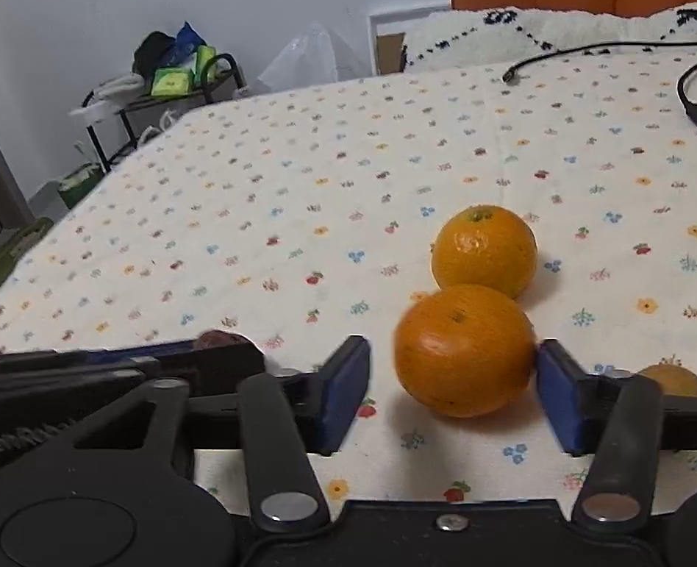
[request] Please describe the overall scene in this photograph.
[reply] A two-fingered gripper is positioned around an orange fruit resting on a wide, fabric-covered surface, with another similar fruit just behind it. In the background, a small rack holding assorted items and a translucent plastic bag are visible near a pale wall.
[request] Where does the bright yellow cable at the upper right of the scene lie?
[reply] The cable lying on the fabric at the upper right is black, not bright yellow.
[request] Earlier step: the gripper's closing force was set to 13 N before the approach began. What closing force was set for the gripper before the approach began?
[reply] 13 N
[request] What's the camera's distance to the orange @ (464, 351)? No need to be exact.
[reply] The estimated depth of the orange @ (464, 351) from the camera is 152 mm.
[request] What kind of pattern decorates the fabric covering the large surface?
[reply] Small, scattered, multicoloured flowers and berries
